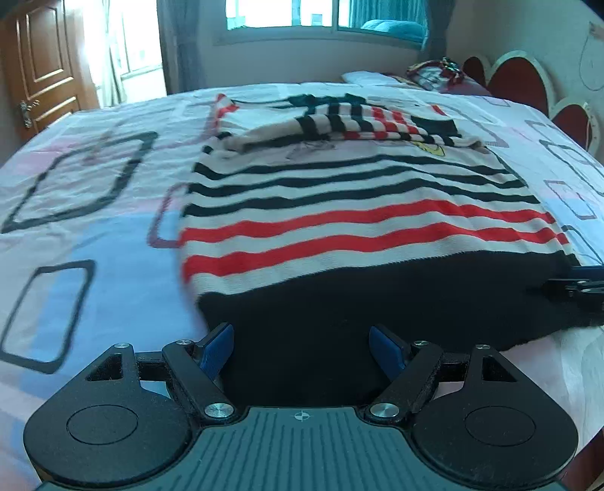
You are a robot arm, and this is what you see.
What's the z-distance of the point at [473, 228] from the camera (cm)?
21.4

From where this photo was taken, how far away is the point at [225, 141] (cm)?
31.6

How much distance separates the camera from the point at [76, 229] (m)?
0.230

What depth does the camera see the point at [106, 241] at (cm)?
21.6

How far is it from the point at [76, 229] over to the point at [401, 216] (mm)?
330

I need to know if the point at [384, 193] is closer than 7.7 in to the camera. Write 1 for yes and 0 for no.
0

